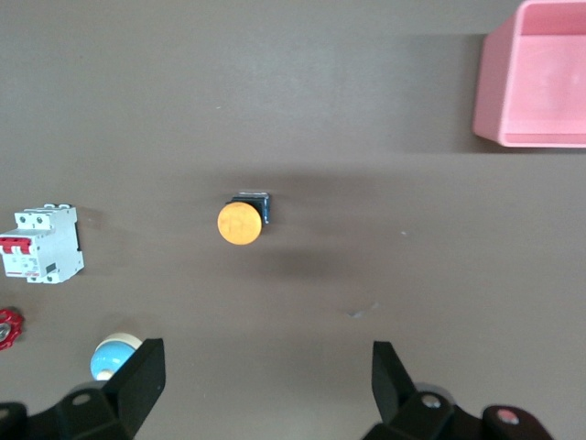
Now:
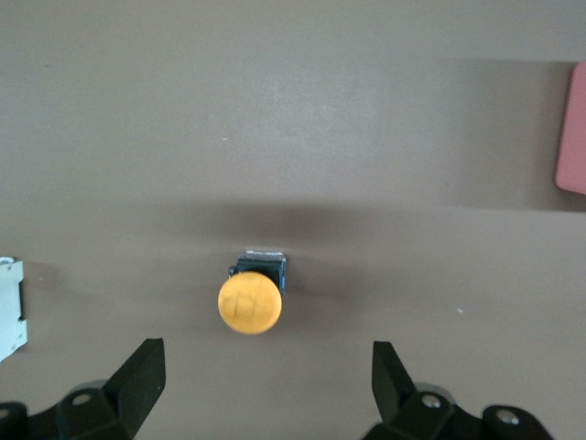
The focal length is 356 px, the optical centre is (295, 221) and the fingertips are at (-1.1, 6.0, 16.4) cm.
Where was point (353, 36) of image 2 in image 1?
[311, 21]
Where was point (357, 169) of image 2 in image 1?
[319, 126]
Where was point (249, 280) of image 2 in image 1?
[237, 207]
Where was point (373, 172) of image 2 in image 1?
[332, 128]
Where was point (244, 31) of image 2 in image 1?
[228, 22]
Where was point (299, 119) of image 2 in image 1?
[274, 89]
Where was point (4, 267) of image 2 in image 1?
[63, 211]
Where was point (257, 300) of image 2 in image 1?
[244, 220]
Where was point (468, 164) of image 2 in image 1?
[405, 119]
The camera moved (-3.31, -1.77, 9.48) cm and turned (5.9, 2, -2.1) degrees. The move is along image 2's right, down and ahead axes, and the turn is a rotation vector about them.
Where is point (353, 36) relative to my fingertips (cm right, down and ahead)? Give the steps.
In image 1: (311, 21)
Lens distortion: small
Without the rotation = (311, 21) rotated by (-5.9, -2, 2.1) degrees = (304, 67)
Parallax in x = 304 − 353 = -49 px
Pixels from centre = 304 − 295 = 9 px
Depth = (focal length × move right − pixels from centre × move ahead) / parallax = (356 × (-3.31) − 9 × 9.48) / (-49) = (-1178.36 − 85.32) / (-49) = -1263.68 / (-49) = 25.8 cm
Right of the camera ≈ 4.3 cm
Down from the camera ≈ -13.5 cm
Offset = (right, down, depth) − fingertips = (4.3, -13.5, 25.8) − (-1.1, 6.0, 16.4) = (5.4, -19.5, 9.4) cm
Between the fingers? no
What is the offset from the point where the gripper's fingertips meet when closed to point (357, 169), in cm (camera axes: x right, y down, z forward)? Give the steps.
In image 1: (319, 126)
Lens distortion: small
Without the rotation = (319, 126) rotated by (-5.9, -2, 2.1) degrees = (309, 165)
Parallax in x = 309 − 357 = -48 px
Pixels from centre = 309 − 295 = 14 px
Depth = (focal length × move right − pixels from centre × move ahead) / parallax = (356 × (-3.31) − 14 × 9.48) / (-48) = (-1178.36 − 132.72) / (-48) = -1311.08 / (-48) = 27.3 cm
Right of the camera = (x − centre x) × depth / focal length = (357 − 295) × 27.3 / 356 = 4.8 cm
Down from the camera = (y − centre y) × depth / focal length = (169 − 221) × 27.3 / 356 = -4.0 cm
Offset = (right, down, depth) − fingertips = (4.8, -4.0, 27.3) − (-1.1, 6.0, 16.4) = (5.9, -10.0, 10.9) cm
Between the fingers? no
